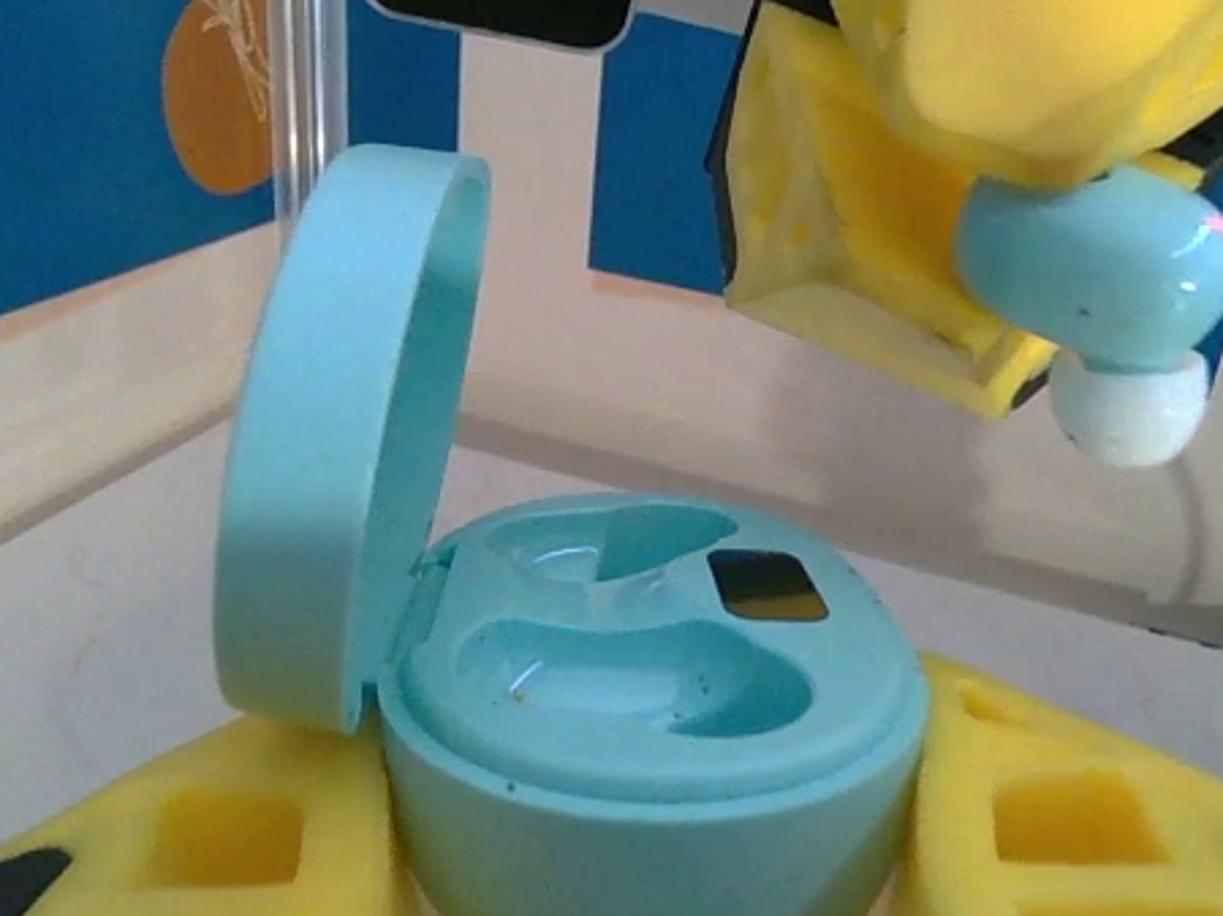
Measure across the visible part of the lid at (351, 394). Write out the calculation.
Physical span ≈ 3.7 cm
Endpoints: (277, 717), (408, 150)
Span in the image = sqrt((408 - 277)^2 + (717 - 150)^2) = 582 px
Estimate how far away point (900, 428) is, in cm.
73.1
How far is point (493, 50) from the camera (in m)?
0.761
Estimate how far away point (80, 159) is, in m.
0.649
